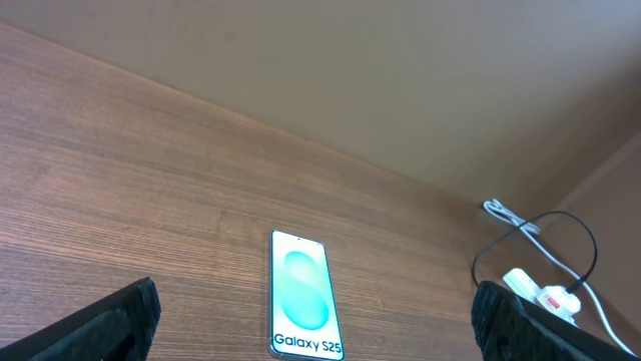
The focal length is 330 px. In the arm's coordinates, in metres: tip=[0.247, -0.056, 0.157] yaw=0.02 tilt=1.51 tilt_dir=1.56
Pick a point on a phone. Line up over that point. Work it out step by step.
Phone: pixel (303, 300)
Where the gripper would land: below the picture
Gap right in the picture ~ 0.071 m
Gap up in the picture ~ 0.151 m
Picture right, in the arm's axes = (cos(yaw), sin(yaw)) = (cos(0.02), sin(0.02)) = (1.000, 0.020)
Picture up, in the arm's axes = (-sin(yaw), cos(yaw)) = (-0.020, 1.000)
Move = gap right * picture right + gap up * picture up = 0.071 * (1.000, 0.020) + 0.151 * (-0.020, 1.000) = (0.068, 0.152) m
New position = tip + move = (0.247, -0.056) + (0.068, 0.152) = (0.315, 0.096) m
Distance to move = sqrt(0.068**2 + 0.152**2) = 0.167 m
Already lined up (within 0.02 m)? 0.167 >= 0.02, so no
